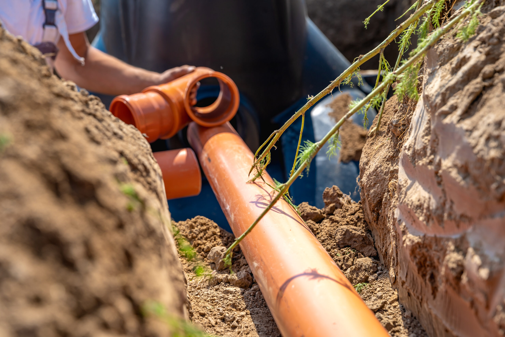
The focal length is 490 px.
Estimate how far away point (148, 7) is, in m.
1.213
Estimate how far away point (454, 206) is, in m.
0.576
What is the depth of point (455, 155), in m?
0.572
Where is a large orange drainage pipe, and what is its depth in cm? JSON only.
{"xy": [180, 173], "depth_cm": 95.8}
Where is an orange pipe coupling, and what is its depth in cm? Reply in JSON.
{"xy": [176, 105], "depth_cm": 102.2}
